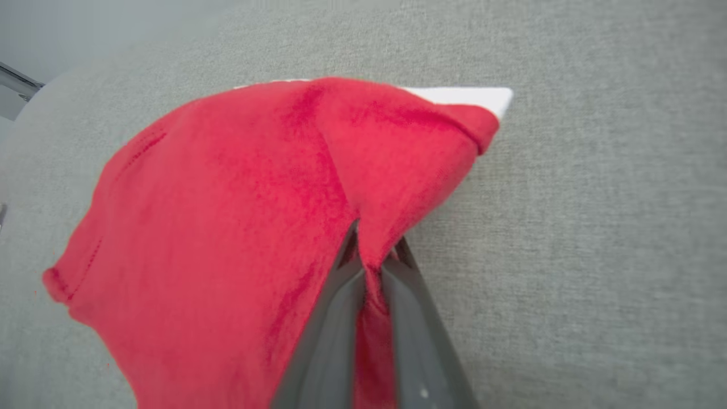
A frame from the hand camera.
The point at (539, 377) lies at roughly 4 inches from the camera.
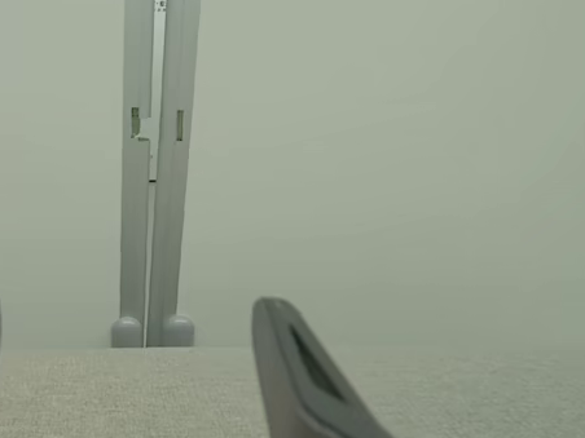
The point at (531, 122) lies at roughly 35 inches from the camera.
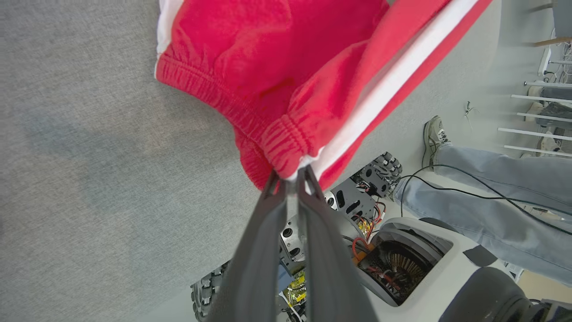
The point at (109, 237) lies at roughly 7 inches from the camera.
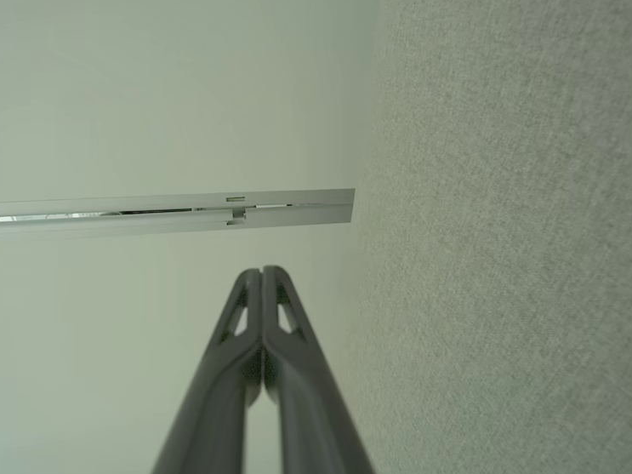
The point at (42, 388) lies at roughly 36 inches from the camera.
